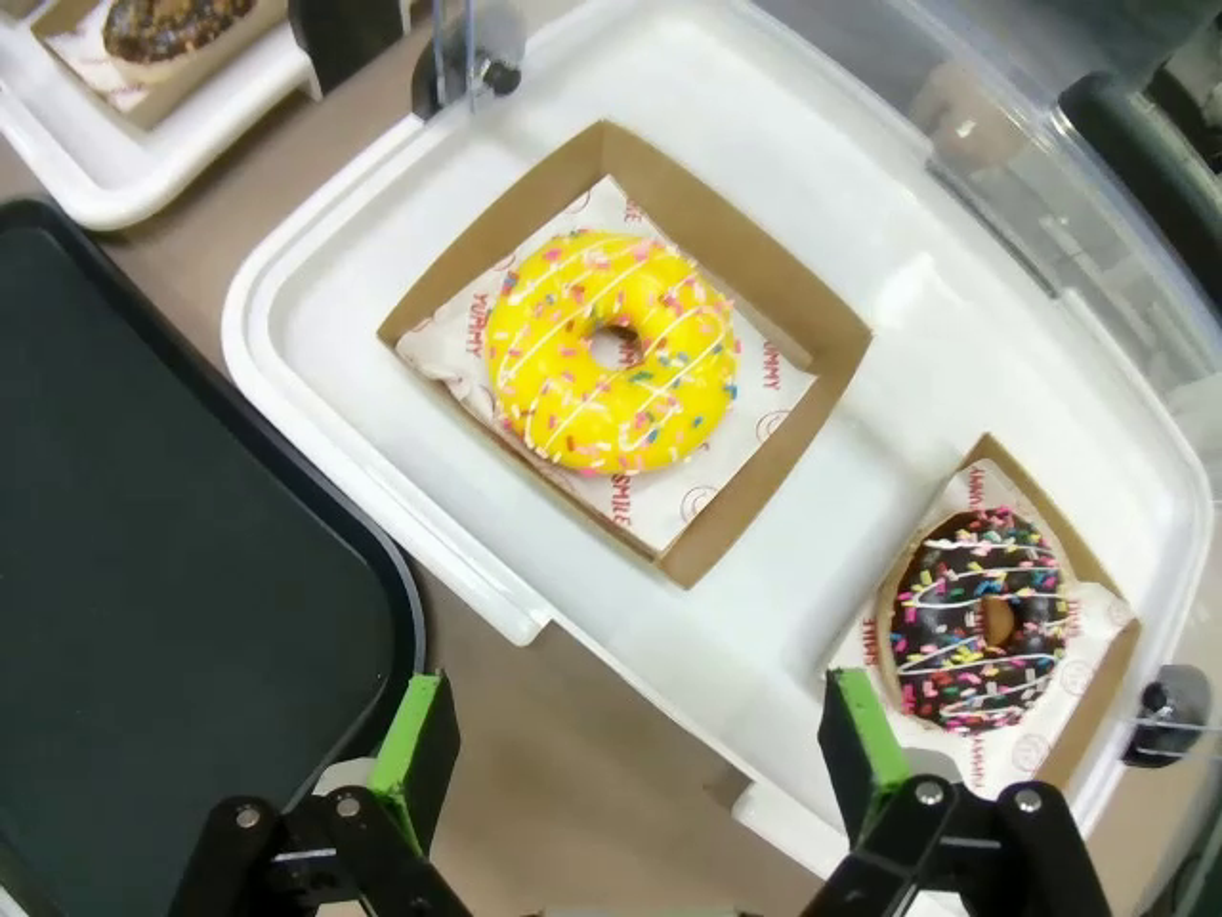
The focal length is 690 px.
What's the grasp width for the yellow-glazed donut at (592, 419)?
8.7 cm
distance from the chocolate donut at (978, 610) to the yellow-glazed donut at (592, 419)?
The distance is about 16.4 cm.
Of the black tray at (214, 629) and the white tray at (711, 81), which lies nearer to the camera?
That's the black tray.
